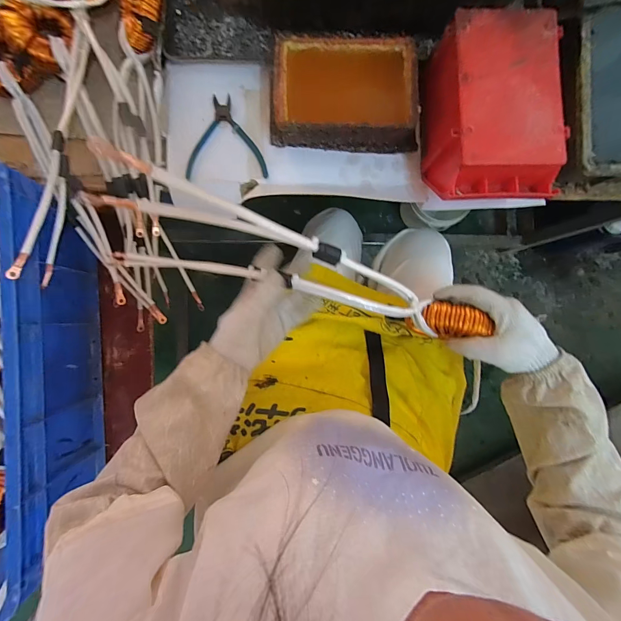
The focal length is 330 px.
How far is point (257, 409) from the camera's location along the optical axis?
43.9 centimetres

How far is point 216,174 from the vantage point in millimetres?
507

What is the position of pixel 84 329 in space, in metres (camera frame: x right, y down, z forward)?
(-0.402, 0.033, 0.580)

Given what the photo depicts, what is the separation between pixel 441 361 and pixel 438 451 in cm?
12.8

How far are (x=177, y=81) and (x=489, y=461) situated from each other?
1.50 m

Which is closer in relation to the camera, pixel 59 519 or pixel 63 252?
pixel 59 519

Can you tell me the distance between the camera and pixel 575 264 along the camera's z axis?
132.5cm

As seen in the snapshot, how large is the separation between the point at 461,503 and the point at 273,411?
238 millimetres

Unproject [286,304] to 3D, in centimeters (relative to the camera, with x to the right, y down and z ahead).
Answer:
(-3.2, -0.8, 43.1)

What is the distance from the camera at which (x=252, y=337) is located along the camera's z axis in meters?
0.38

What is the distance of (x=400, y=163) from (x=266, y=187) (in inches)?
8.51

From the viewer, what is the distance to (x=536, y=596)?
0.22m

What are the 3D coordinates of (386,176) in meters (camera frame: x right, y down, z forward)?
(0.120, -0.212, 0.507)

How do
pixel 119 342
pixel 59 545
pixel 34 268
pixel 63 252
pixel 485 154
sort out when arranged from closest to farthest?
pixel 59 545
pixel 485 154
pixel 34 268
pixel 63 252
pixel 119 342

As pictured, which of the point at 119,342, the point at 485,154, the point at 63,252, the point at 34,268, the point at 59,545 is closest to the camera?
the point at 59,545

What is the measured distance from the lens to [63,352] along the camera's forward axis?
0.53 meters

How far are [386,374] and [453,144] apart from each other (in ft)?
1.06

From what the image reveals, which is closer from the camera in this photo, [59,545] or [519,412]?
[59,545]

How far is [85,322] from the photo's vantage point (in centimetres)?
58.3

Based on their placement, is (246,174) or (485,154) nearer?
(485,154)

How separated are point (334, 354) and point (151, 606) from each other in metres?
0.35

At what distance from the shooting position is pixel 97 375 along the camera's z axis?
60.8 centimetres

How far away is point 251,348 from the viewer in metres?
0.38
